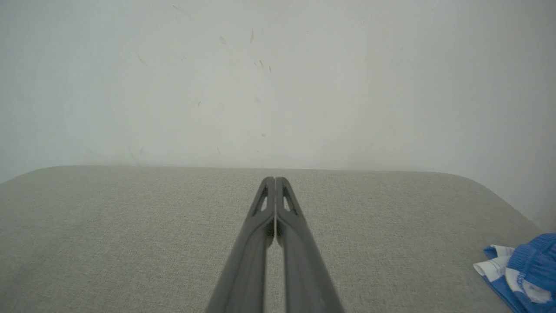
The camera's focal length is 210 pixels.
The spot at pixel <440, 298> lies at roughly 20.0 centimeters from the camera.
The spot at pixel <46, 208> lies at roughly 34.1 centimeters from the camera.
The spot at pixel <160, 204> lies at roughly 34.2 centimeters from the camera.
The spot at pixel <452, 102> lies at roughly 45.7 centimeters from the camera.
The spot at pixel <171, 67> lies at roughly 49.0 centimeters from the camera.
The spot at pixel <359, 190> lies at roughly 37.4 centimeters from the camera.
